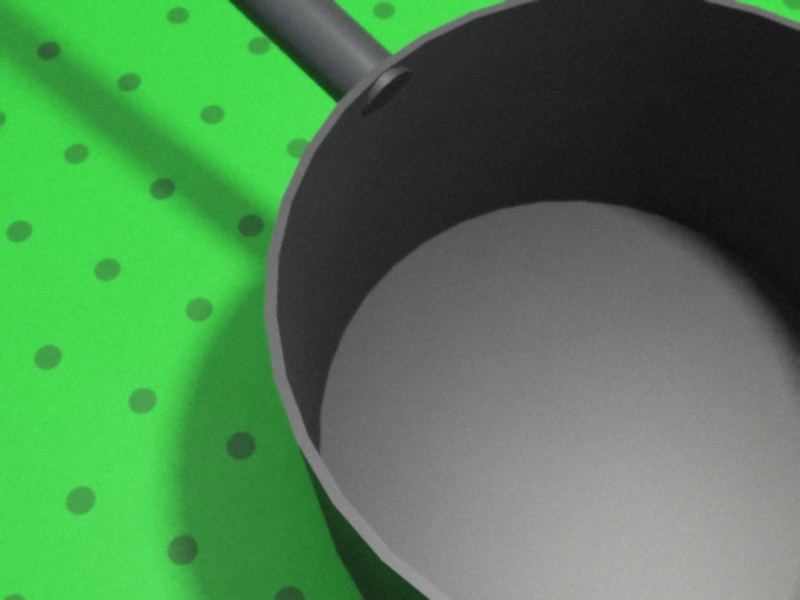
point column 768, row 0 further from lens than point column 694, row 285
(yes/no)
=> yes
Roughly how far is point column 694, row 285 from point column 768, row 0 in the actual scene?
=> 15.4 cm
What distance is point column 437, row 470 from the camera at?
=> 35.8 cm
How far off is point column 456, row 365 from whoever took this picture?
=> 37.6 cm
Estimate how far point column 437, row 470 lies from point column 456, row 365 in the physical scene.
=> 4.0 cm
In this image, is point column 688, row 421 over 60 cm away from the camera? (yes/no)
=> no
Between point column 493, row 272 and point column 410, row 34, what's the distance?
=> 12.4 cm
